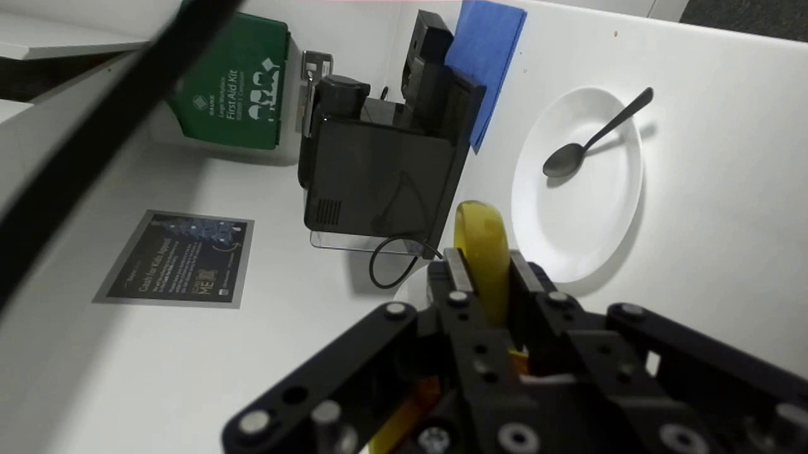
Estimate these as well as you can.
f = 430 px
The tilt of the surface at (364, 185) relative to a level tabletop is 88 degrees.
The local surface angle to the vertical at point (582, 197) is 89 degrees.
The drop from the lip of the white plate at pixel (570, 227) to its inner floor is 13 mm.
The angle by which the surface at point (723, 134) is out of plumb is 90 degrees.
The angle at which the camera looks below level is 17 degrees.
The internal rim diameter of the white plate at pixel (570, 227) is 168 mm.
